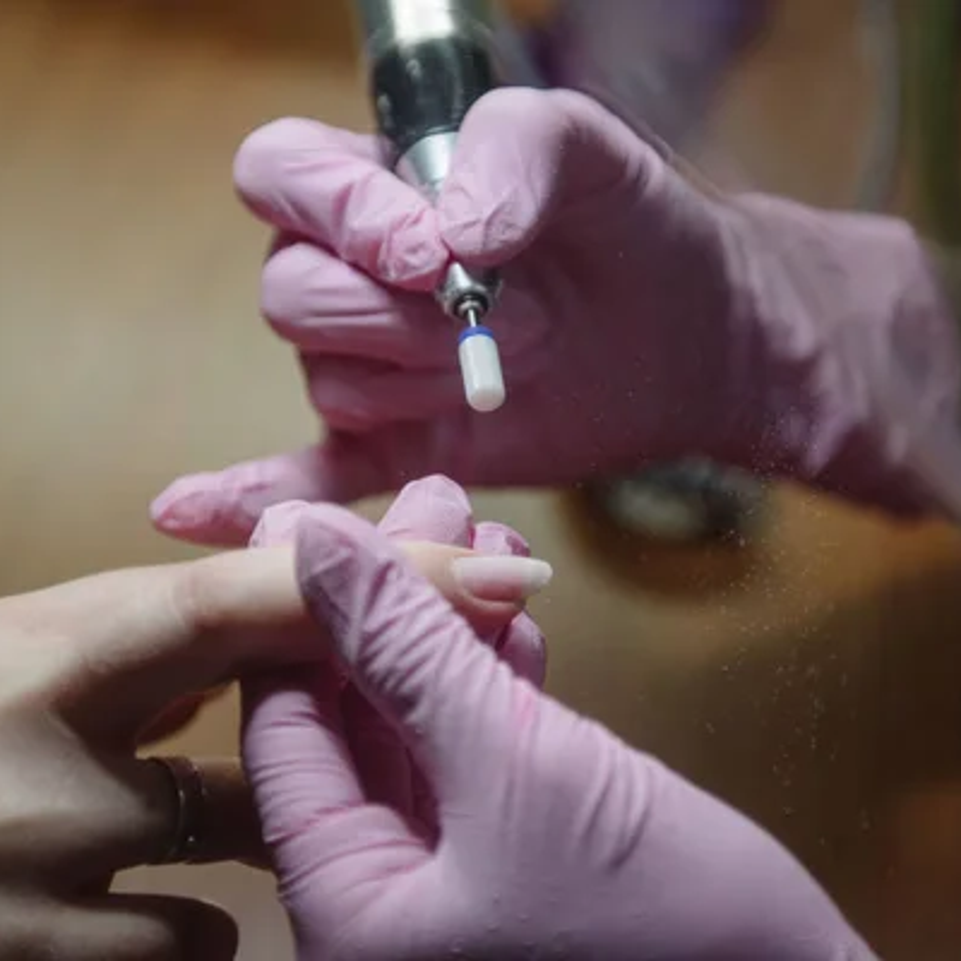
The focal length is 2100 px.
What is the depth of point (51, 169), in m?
0.49
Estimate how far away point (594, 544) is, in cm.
39.1
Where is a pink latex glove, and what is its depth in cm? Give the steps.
Position in the image: (570, 320)
Endpoints: (267, 313), (945, 327)
Apparent size = √((945 - 267)² + (327 - 313)²) = 678 px
True size ≈ 13.4 cm
Distance = focal length × true size / apparent size = 2100 × 13.4 / 678 = 41.5 cm
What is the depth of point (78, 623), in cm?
31.9
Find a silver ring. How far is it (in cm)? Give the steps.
Position in the image: (183, 810)
Endpoints: (183, 757), (183, 863)
Apparent size = 863 - 757 = 106 px
True size ≈ 1.7 cm
Distance = focal length × true size / apparent size = 2100 × 1.7 / 106 = 33.7 cm
